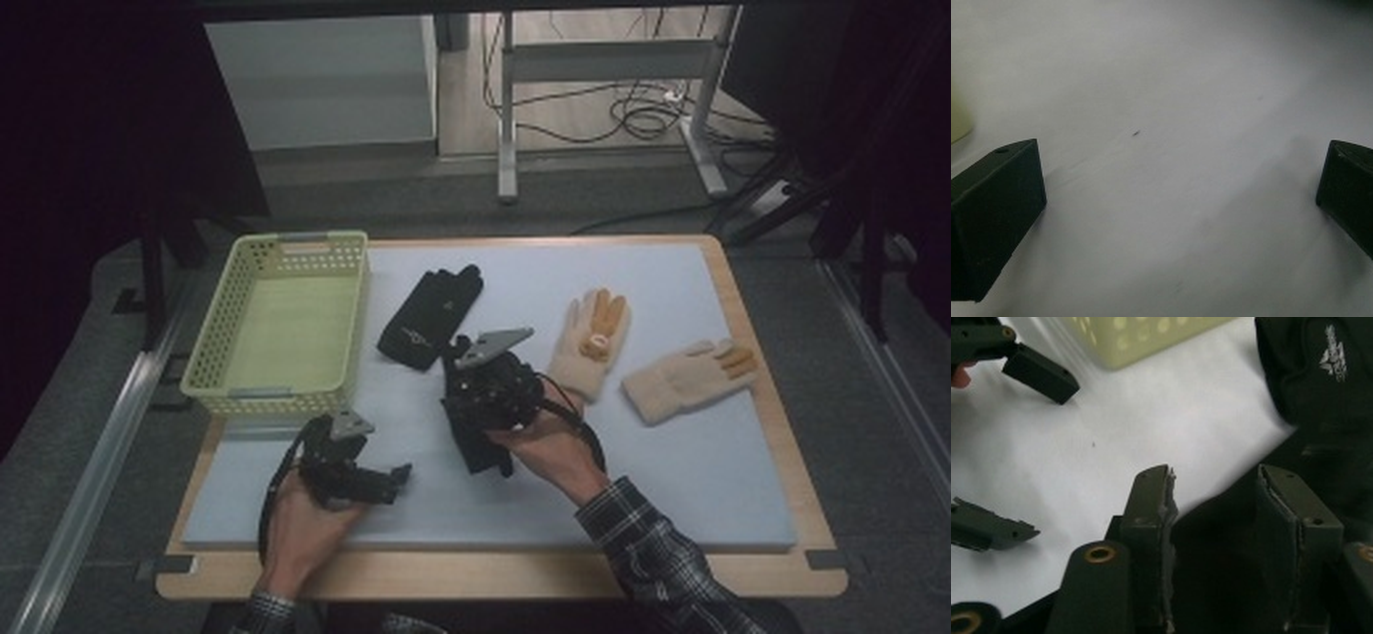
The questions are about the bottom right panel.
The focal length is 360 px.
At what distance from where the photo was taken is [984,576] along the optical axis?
18.2cm

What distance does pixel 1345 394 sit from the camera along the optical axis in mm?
216

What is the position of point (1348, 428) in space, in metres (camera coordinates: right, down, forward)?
(0.111, -0.028, 0.208)

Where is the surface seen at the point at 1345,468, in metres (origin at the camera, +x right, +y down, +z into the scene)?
(0.101, -0.004, 0.192)

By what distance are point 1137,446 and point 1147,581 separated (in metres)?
0.147

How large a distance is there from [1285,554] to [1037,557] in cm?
14.2

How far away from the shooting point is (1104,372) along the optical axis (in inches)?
9.83

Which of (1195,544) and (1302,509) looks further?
(1195,544)

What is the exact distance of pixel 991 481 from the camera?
0.210 meters

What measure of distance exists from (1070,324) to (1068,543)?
0.170m

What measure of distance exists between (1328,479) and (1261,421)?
0.056m

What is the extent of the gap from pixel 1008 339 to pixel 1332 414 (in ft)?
0.627

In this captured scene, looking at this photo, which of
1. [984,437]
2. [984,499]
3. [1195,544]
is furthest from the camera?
[984,437]

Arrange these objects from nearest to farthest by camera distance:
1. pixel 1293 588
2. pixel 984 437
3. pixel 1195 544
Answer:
1. pixel 1293 588
2. pixel 1195 544
3. pixel 984 437

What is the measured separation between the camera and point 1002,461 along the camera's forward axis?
217 millimetres

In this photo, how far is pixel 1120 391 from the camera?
0.790ft

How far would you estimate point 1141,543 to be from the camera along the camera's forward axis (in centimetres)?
7.6

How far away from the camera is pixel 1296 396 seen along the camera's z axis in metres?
0.214

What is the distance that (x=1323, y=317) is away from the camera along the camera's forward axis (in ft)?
0.749

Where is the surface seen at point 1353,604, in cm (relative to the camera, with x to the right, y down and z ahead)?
(3.3, 2.2, 5.9)

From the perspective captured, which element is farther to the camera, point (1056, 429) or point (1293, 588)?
point (1056, 429)

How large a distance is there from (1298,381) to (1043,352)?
17.5 centimetres

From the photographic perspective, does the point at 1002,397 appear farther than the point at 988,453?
Yes
